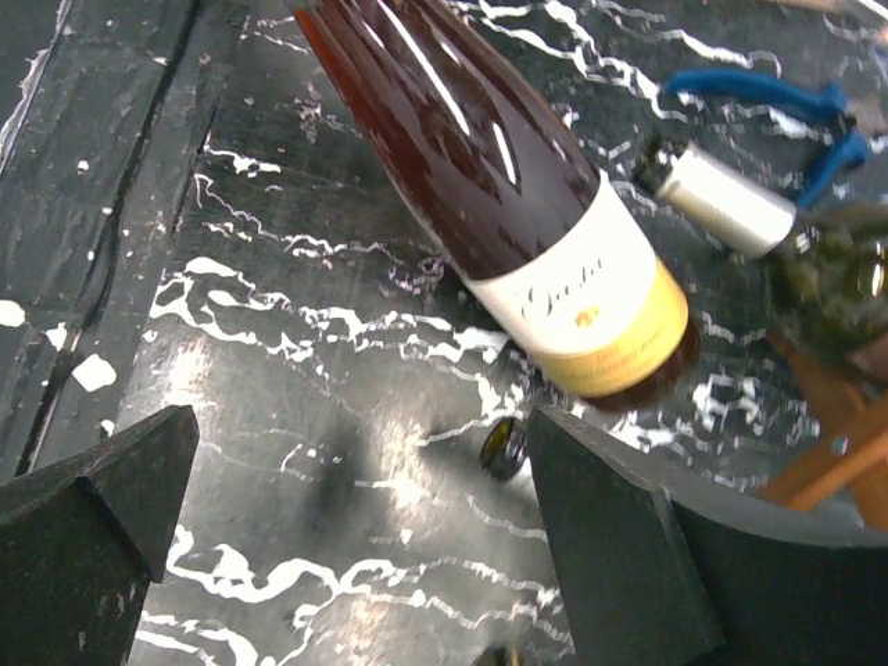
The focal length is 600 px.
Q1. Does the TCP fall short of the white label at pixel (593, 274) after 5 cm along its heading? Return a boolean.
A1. True

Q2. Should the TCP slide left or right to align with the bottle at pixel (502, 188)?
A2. Should be right.

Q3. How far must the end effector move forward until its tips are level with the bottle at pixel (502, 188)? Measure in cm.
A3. Estimated 10.6 cm.

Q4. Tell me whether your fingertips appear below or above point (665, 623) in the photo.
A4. The fingertips appear above point (665, 623) in the photo.

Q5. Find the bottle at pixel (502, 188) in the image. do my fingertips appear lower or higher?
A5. The fingertips are lower in the image.

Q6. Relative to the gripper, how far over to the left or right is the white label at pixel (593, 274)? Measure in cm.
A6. That's 9.1 cm right.

